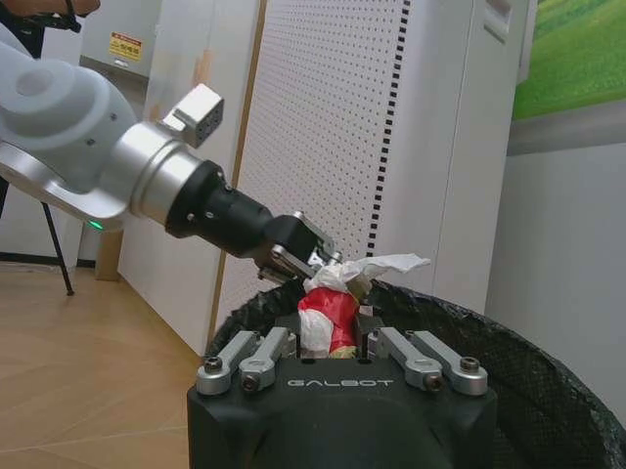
Operator: What's the depth of the spot at (461, 185) in this frame?
A. 62.9 cm B. 34.7 cm
Robot: A. 62.9 cm
Operator: What's the depth of the spot at (548, 215) in this frame?
A. 140.0 cm B. 81.3 cm
Robot: B. 81.3 cm
Operator: What's the depth of the spot at (66, 49) in this frame?
A. 236.0 cm B. 107.7 cm
Robot: A. 236.0 cm
Operator: What's the depth of the spot at (597, 418) in this frame?
A. 12.8 cm B. 21.3 cm C. 7.7 cm D. 4.6 cm
Robot: B. 21.3 cm
Operator: What's the depth of the spot at (335, 59) in this frame?
A. 46.1 cm B. 69.4 cm
Robot: B. 69.4 cm
Operator: What's the depth of the spot at (34, 90) in this frame?
A. 7.5 cm B. 26.4 cm C. 14.1 cm D. 49.6 cm
Robot: B. 26.4 cm
